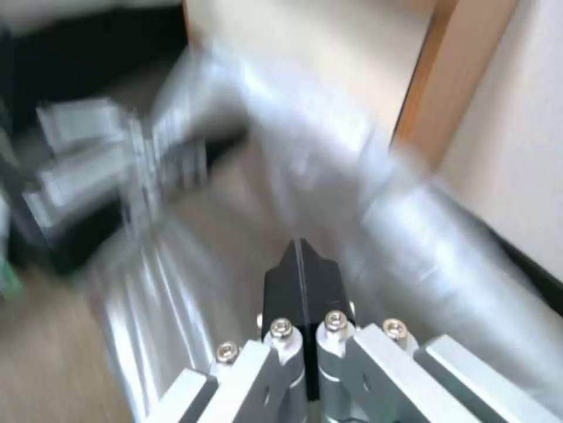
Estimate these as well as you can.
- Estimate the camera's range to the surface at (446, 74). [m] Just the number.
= 0.270
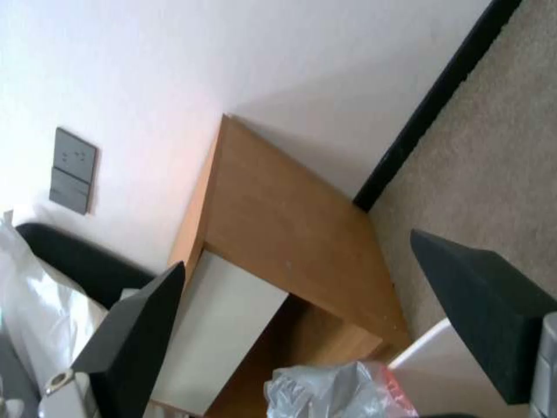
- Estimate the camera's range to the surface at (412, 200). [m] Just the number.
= 0.658
